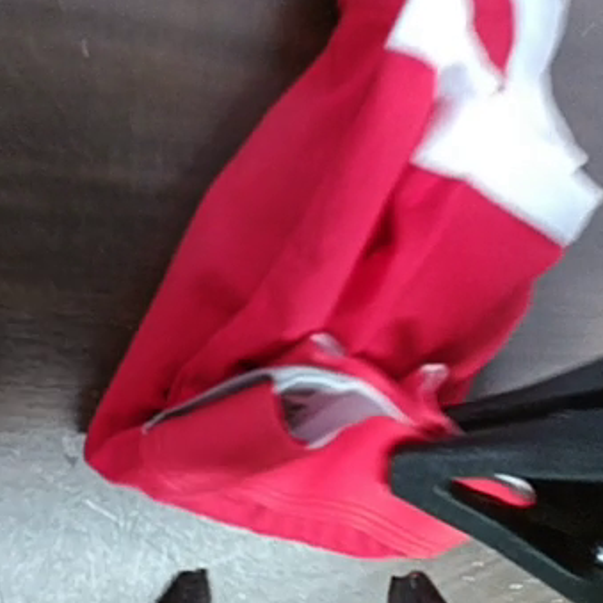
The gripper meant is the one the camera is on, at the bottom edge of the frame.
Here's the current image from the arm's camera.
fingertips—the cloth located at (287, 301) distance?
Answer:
Approximately 0.064m.
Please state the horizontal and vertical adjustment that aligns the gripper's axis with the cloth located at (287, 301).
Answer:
0.004m to the left, then 0.028m up.
